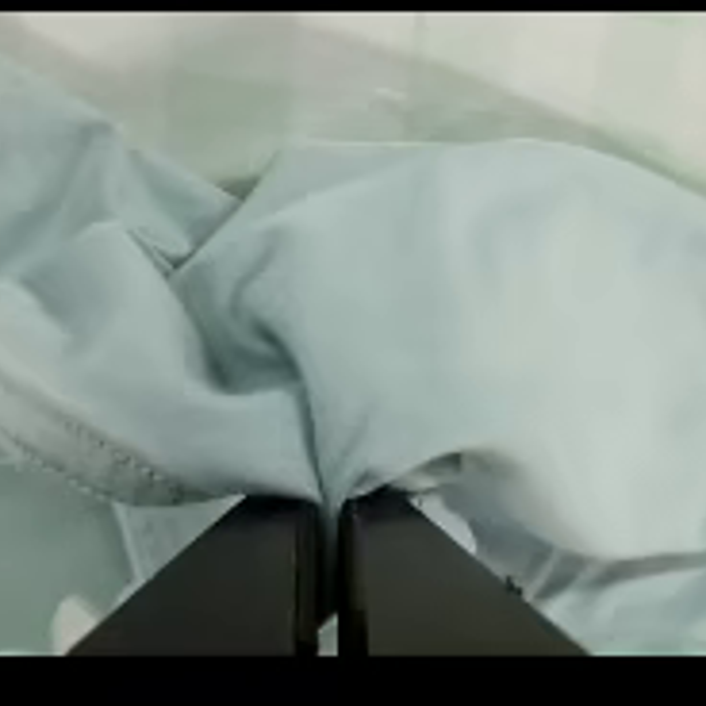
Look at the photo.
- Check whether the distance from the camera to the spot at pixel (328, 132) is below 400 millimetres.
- yes
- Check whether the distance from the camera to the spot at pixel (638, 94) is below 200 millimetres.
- no
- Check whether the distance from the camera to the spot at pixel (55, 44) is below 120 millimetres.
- no
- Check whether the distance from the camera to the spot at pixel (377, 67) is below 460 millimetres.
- yes
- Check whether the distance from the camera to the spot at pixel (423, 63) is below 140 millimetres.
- no
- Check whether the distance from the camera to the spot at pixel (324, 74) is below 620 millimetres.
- yes
